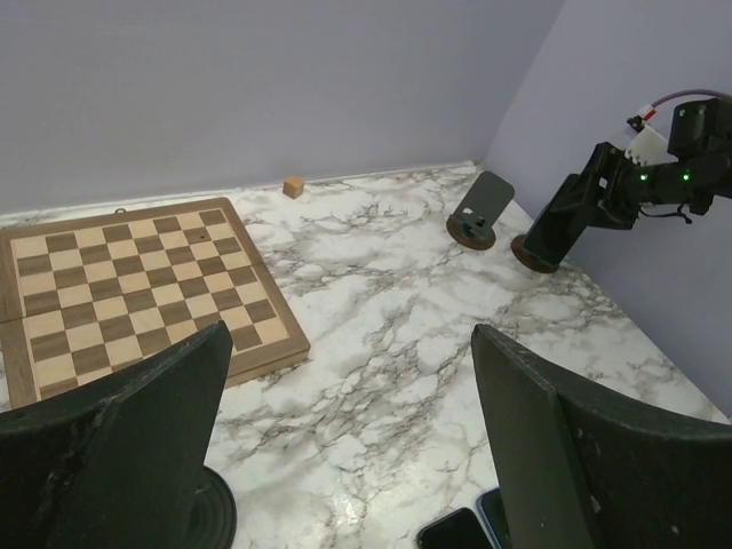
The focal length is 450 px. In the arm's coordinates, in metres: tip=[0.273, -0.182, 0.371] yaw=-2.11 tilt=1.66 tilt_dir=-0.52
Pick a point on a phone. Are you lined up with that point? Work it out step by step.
Phone: pixel (459, 531)
Spot straight below the gripper: below the image
Error right in the image ≈ 0.192 m
Error up in the image ≈ 0.047 m
Image right, in the arm's axes = (cos(yaw), sin(yaw)) = (cos(-2.11), sin(-2.11)) = (-0.513, -0.858)
Image up, in the arm's axes = (-sin(yaw), cos(yaw)) = (0.858, -0.513)
Move = error right × image right + error up × image up = 0.192 × (-0.513, -0.858) + 0.047 × (0.858, -0.513) = (-0.058, -0.189) m
Target = tip + move = (0.273, -0.182) + (-0.058, -0.189) = (0.215, -0.371) m
Length of the move = √((-0.058)² + (-0.189)²) = 0.198 m
Lined up (within 0.02 m)? 0.198 ≥ 0.02, so no
